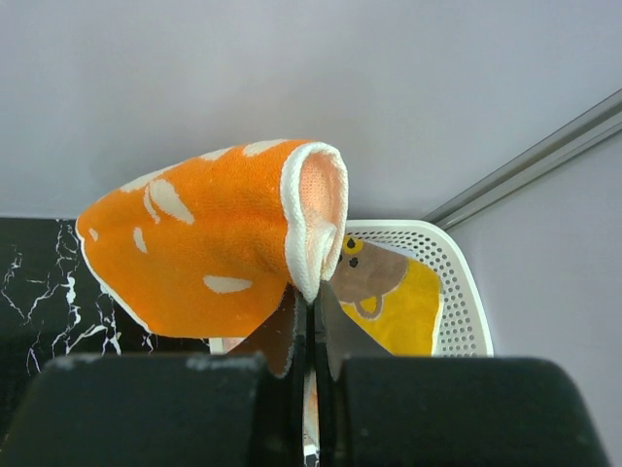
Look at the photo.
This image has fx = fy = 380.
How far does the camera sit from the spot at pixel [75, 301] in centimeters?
41.0
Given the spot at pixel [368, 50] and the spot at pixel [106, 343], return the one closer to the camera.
spot at pixel [368, 50]
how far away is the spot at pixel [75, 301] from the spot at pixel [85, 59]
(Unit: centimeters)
27.6
